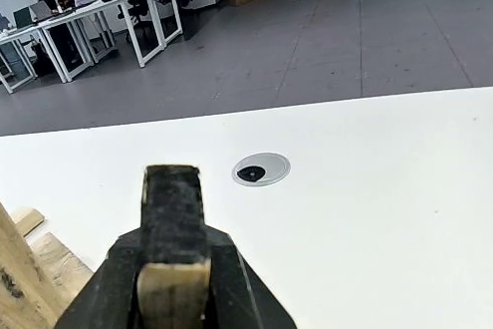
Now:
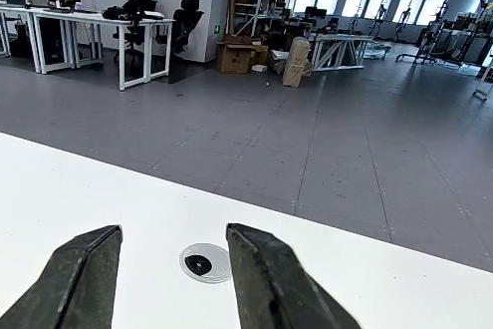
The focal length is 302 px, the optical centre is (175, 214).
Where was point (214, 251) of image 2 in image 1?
[265, 158]
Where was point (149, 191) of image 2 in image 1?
[189, 130]
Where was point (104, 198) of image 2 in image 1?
[149, 150]
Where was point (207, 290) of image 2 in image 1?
[264, 191]
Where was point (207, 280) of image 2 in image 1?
[263, 183]
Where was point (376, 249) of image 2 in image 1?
[450, 98]
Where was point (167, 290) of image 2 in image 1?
[228, 202]
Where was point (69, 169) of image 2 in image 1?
[113, 138]
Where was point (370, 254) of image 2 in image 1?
[444, 105]
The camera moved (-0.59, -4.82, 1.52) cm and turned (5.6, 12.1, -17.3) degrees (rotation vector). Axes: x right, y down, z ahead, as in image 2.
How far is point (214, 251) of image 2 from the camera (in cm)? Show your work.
Same point in image 1: (265, 158)
Lens distortion: small
With the camera's turn undone = (265, 158) rotated by (-5.6, -12.1, 17.3) degrees = (207, 208)
Disparity in y = 208 − 251 = -43 px
Pixels from centre = 208 − 214 = -6 px
Depth = (focal length × move down − pixels from centre × move ahead) ÷ disparity = (302 × (-4.82) − (-6) × 1.52) ÷ (-43) = (-1455.64 − (-9.12)) ÷ (-43) = -1446.52 ÷ (-43) = 33.6 cm
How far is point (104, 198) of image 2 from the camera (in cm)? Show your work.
Same point in image 1: (149, 150)
Lens distortion: small
With the camera's turn undone = (149, 150) rotated by (-5.6, -12.1, 17.3) degrees = (101, 164)
Disparity in y = 164 − 198 = -34 px
Pixels from centre = 164 − 214 = -50 px
Depth = (focal length × move down − pixels from centre × move ahead) ÷ disparity = (302 × (-4.82) − (-50) × 1.52) ÷ (-34) = (-1455.64 − (-76)) ÷ (-34) = -1379.64 ÷ (-34) = 40.6 cm
